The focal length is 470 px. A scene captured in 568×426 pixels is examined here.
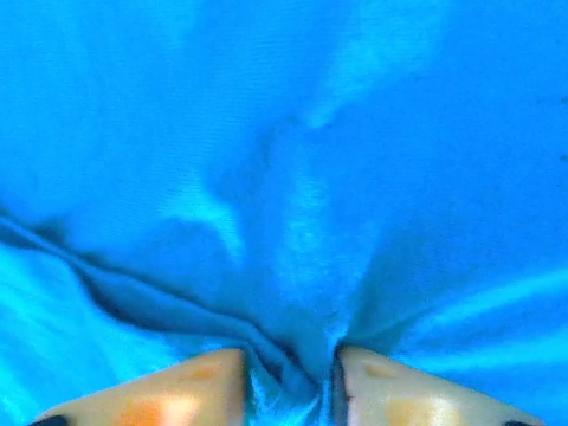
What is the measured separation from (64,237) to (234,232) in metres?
0.04

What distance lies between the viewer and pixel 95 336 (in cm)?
10.1

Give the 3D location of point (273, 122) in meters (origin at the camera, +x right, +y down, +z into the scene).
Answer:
(-0.002, -0.015, 0.074)

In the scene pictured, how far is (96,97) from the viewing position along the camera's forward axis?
0.08m

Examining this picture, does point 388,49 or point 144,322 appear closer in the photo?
point 388,49

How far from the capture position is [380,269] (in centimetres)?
8.3

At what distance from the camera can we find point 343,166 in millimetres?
75

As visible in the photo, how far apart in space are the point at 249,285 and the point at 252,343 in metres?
0.01

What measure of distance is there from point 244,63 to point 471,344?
64mm

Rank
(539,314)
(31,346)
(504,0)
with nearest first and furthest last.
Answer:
(504,0), (539,314), (31,346)

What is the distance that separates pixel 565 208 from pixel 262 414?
69 mm

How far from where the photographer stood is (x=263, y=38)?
0.224 feet

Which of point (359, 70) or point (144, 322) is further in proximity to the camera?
point (144, 322)

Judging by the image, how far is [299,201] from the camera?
7.8cm

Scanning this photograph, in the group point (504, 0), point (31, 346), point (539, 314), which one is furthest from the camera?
point (31, 346)

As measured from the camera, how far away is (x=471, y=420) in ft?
0.21

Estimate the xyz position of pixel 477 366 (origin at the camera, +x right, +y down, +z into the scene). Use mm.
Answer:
(36, 29, 88)

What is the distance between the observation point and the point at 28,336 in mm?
107

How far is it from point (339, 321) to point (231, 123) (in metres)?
0.04

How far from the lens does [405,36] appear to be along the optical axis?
2.55 inches

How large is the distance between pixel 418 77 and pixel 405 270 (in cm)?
3.3

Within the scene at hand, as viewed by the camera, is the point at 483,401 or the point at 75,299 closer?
the point at 483,401

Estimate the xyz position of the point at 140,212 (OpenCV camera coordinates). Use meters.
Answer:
(-0.027, 0.000, 0.087)
